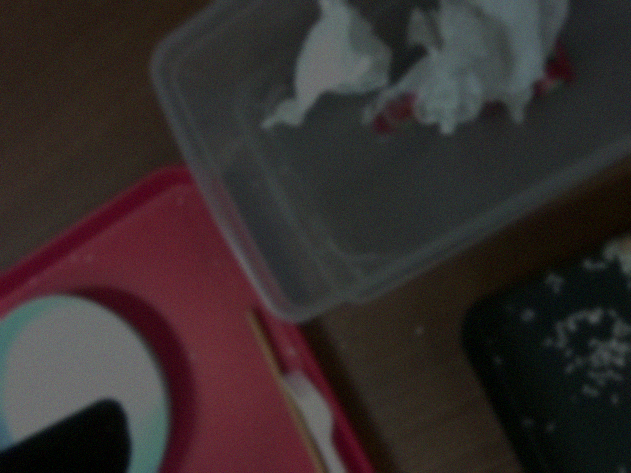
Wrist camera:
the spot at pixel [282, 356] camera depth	406 millimeters.
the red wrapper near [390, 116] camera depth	352 millimeters.
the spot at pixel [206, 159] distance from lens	319 millimeters.
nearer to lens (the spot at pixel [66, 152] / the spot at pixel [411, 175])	The spot at pixel [411, 175].
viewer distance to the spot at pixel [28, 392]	481 millimeters.
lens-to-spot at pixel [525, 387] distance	350 millimeters.
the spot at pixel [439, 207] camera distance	370 millimeters.
